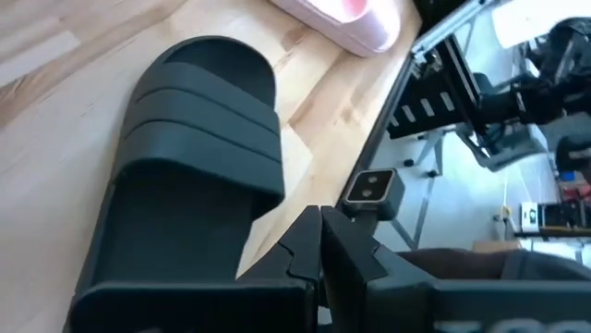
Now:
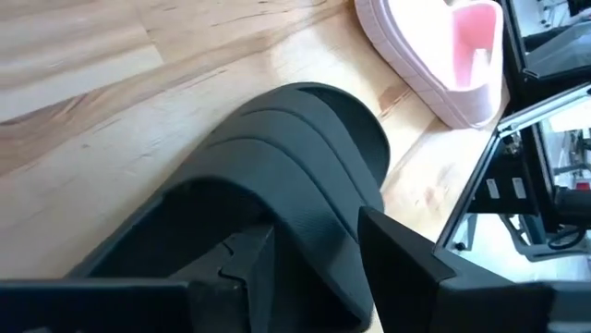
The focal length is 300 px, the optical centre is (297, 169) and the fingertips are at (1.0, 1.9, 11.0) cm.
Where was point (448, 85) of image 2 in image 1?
[340, 18]
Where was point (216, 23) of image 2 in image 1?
[116, 3]
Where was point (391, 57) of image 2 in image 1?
[284, 5]
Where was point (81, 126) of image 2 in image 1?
[28, 100]
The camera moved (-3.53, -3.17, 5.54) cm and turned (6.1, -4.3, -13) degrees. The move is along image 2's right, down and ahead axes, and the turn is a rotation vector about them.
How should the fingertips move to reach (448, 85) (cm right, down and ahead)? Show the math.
In image 1: (340, 18)
Lens distortion: small
Corrected for the turn = (340, 18) rotated by (-6.1, 4.3, 13) degrees = (389, 69)
Parallax in x = 389 - 448 = -59 px
Pixels from centre = 389 - 297 = 92 px
Depth = (focal length · move right - pixels from centre · move ahead) / parallax = (300 · (-3.53) - 92 · 5.54) / (-59) = (-1059 - 509.68) / (-59) = -1568.68 / (-59) = 26.6 cm
Right of the camera = (x - centre x) · depth / focal length = (448 - 297) · 26.6 / 300 = 13.4 cm
Down from the camera = (y - centre y) · depth / focal length = (85 - 169) · 26.6 / 300 = -7.4 cm
From the fingertips = (right, down, depth) - fingertips = (13.4, -7.4, 26.6) - (1.0, 1.9, 11.0) = (12.4, -9.3, 15.6) cm
If I closed now, would that point be between the fingertips? no
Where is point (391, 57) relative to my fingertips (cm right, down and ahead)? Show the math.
In image 1: (284, 5)
Lens distortion: small
Corrected for the turn = (284, 5) rotated by (-6.1, 4.3, 13) degrees = (338, 47)
Parallax in x = 338 - 391 = -53 px
Pixels from centre = 338 - 297 = 41 px
Depth = (focal length · move right - pixels from centre · move ahead) / parallax = (300 · (-3.53) - 41 · 5.54) / (-53) = (-1059 - 227.14) / (-53) = -1286.14 / (-53) = 24.3 cm
Right of the camera = (x - centre x) · depth / focal length = (391 - 297) · 24.3 / 300 = 7.6 cm
Down from the camera = (y - centre y) · depth / focal length = (57 - 169) · 24.3 / 300 = -9.1 cm
From the fingertips = (right, down, depth) - fingertips = (7.6, -9.1, 24.3) - (1.0, 1.9, 11.0) = (6.6, -11.0, 13.3) cm
If I closed now, would that point be between the fingertips? no
